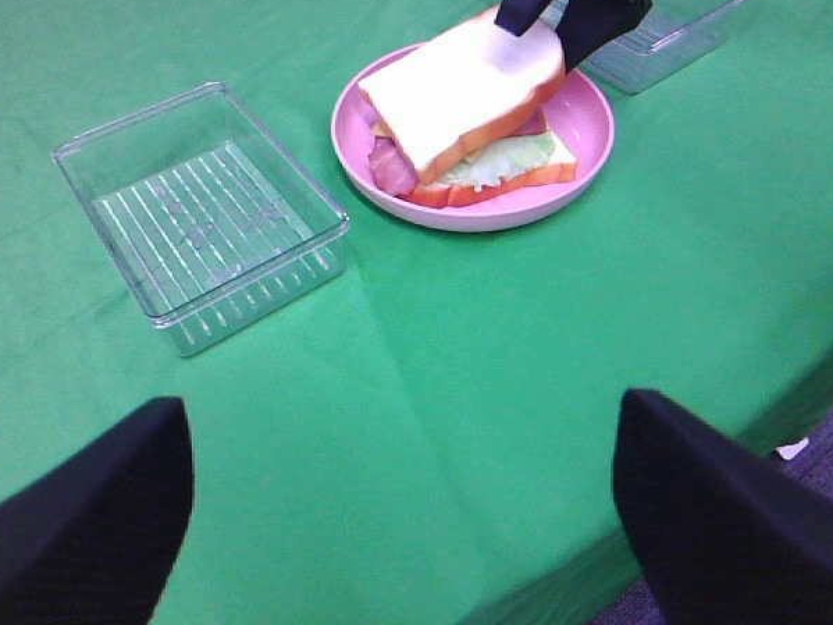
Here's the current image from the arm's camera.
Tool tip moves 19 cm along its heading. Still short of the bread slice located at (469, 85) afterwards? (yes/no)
yes
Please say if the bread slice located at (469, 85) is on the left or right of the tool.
right
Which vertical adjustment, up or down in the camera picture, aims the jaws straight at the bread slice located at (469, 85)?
up
